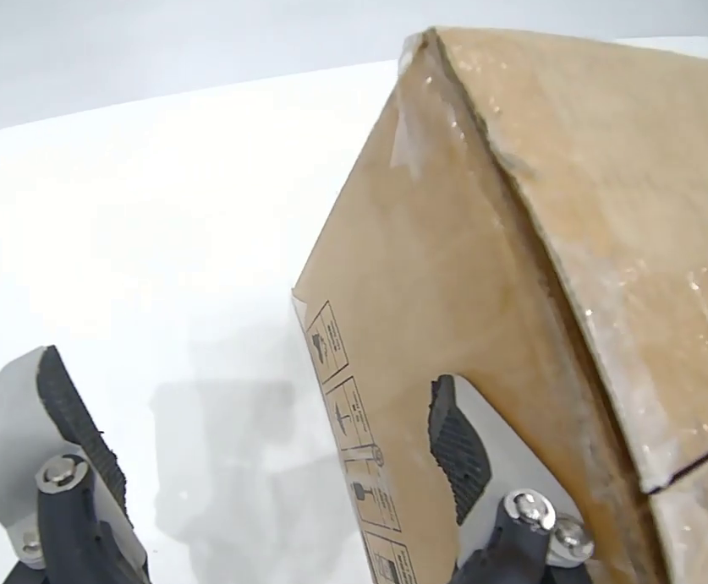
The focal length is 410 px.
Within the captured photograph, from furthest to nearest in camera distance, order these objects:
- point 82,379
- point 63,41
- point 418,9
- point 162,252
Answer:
point 418,9 → point 63,41 → point 162,252 → point 82,379

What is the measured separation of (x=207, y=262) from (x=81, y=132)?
0.123 m

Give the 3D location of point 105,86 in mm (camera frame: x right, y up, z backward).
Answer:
(-663, 560, -1069)

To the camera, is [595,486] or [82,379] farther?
[82,379]

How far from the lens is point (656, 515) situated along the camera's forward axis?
0.074 m

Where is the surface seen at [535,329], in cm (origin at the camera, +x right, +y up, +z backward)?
(4.0, -0.9, -9.7)

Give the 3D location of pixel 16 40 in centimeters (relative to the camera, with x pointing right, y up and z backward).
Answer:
(-92.0, 71.2, -104.6)

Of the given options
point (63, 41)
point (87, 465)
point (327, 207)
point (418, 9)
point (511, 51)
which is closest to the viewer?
point (87, 465)

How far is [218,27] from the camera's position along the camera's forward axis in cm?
128.2

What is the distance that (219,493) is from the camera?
0.190 metres

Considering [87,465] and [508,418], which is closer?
[87,465]

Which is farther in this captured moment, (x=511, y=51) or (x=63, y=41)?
(x=63, y=41)

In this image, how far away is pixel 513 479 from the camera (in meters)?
0.088

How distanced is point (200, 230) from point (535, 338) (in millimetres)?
214

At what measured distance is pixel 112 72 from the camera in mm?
1095

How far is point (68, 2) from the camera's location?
115.2 centimetres

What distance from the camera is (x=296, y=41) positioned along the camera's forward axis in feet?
4.444

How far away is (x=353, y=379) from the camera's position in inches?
7.50

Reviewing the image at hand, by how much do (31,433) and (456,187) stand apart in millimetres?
118

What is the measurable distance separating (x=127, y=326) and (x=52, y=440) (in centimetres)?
15.5

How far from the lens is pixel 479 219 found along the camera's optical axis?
0.366 ft

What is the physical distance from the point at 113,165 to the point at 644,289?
27.7 centimetres
